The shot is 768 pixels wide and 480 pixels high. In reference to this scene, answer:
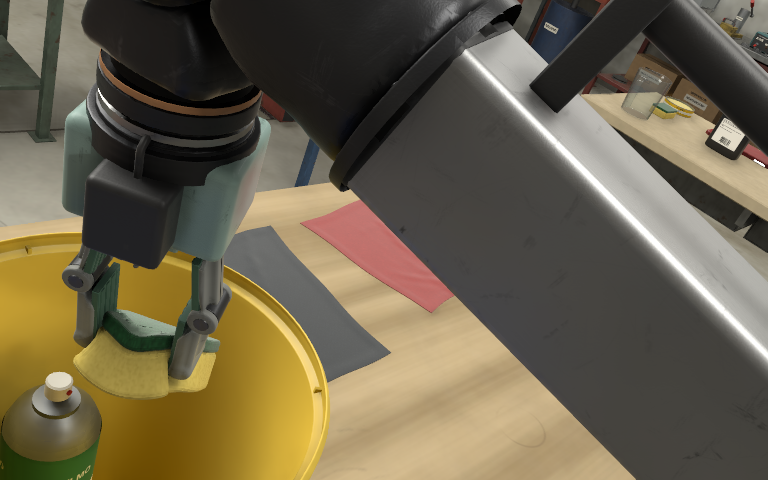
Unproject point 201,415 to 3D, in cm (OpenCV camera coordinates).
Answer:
(-15.5, 14.9, 60.9)

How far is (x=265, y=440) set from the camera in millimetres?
552

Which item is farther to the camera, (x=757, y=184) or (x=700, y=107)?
(x=700, y=107)

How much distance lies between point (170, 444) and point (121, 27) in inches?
18.55

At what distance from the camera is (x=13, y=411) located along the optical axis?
19.96 inches

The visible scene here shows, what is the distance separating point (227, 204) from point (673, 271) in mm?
172

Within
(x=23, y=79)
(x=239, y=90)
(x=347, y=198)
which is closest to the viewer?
(x=239, y=90)

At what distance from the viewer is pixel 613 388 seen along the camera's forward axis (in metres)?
0.215

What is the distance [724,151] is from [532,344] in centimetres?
247.1

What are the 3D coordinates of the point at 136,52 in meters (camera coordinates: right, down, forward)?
(-0.086, -0.065, 0.249)

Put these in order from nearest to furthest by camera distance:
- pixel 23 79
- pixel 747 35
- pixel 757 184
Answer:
pixel 757 184
pixel 23 79
pixel 747 35

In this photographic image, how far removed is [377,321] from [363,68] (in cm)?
82.9

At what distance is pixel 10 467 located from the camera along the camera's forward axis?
1.669 ft

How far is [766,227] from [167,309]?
2210mm

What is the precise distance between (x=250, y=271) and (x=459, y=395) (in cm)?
33.6

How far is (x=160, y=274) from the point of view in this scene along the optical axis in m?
0.568

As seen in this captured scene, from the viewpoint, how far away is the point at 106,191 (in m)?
0.267

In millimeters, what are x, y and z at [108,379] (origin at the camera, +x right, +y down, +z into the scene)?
(-140, 71, 364)

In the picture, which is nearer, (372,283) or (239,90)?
(239,90)

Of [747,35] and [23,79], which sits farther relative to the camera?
[747,35]

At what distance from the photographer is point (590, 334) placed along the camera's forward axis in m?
0.212

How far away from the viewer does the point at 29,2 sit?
3.813 meters

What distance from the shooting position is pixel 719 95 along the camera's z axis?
0.197 metres
